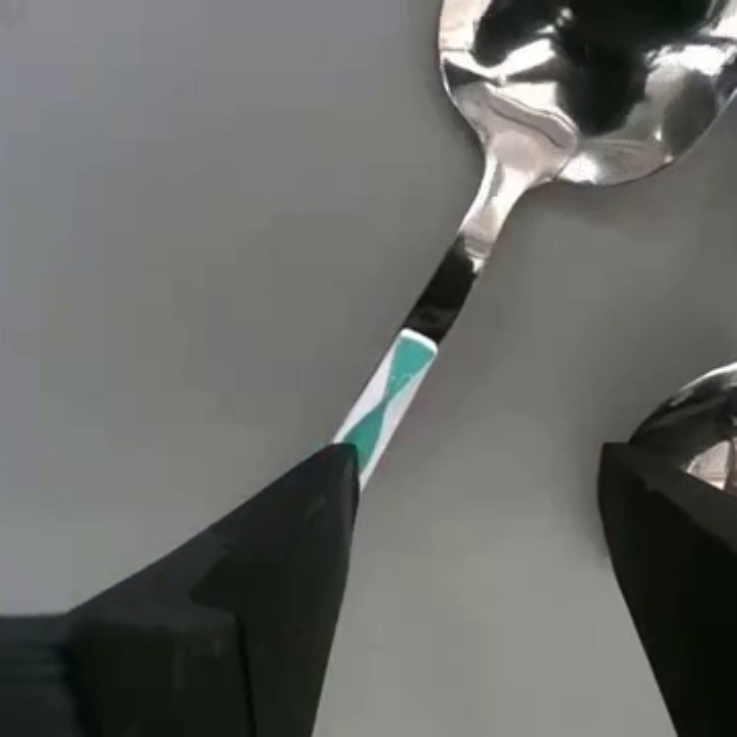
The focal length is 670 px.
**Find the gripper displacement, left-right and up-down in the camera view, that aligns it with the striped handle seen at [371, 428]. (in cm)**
2.0 left / 0.6 up

